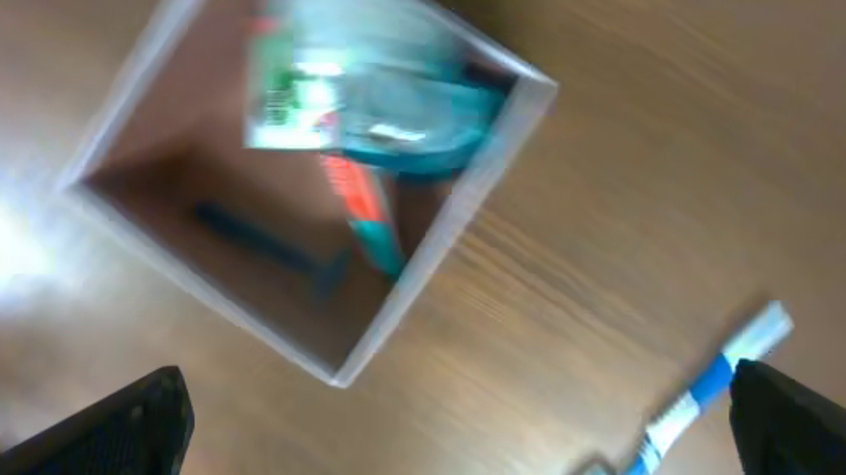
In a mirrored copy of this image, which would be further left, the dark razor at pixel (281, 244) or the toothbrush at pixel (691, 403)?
the toothbrush
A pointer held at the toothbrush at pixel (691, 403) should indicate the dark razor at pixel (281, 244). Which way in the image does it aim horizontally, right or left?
left
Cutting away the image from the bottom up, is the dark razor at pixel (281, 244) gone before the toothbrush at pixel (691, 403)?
no
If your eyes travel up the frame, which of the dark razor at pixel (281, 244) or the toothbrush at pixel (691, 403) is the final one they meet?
the dark razor
